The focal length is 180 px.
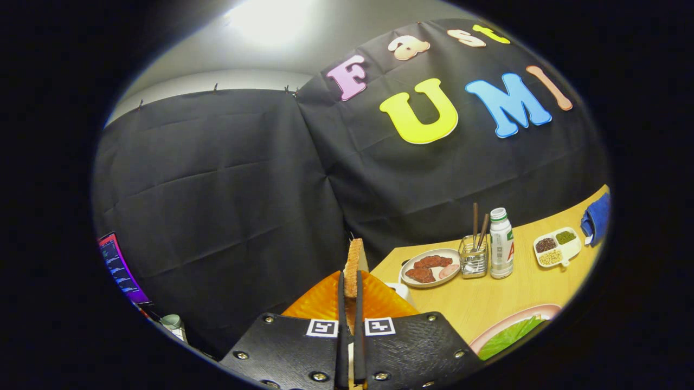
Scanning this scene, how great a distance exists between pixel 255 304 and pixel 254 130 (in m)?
0.999

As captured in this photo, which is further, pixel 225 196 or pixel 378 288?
pixel 225 196

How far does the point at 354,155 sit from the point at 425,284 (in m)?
0.736

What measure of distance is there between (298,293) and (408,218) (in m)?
0.673

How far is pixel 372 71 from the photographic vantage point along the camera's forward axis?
0.677 meters

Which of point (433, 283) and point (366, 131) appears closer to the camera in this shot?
point (433, 283)

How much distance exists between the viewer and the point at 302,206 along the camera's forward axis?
2.872 ft

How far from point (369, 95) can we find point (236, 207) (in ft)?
2.878

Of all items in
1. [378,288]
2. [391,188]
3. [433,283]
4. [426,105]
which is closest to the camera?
[378,288]

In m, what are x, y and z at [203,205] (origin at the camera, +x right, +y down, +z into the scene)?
(-0.626, 0.017, 0.555)

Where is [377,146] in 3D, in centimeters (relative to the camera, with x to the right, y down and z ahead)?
(12.1, -29.9, 79.1)

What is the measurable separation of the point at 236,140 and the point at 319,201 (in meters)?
0.590

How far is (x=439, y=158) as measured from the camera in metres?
0.630

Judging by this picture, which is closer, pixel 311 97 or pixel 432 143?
pixel 432 143

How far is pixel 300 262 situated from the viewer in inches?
30.99

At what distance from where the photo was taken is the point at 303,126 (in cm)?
100.5

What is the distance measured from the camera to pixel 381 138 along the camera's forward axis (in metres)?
0.765

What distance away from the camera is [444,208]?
2.176 feet

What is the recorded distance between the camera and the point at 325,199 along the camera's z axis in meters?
0.978

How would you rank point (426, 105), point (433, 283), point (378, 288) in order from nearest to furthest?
point (378, 288) → point (433, 283) → point (426, 105)

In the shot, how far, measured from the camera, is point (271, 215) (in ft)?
2.494

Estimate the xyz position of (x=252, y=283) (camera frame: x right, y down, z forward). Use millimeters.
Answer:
(-431, 405, 610)

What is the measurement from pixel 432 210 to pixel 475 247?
1.040 feet
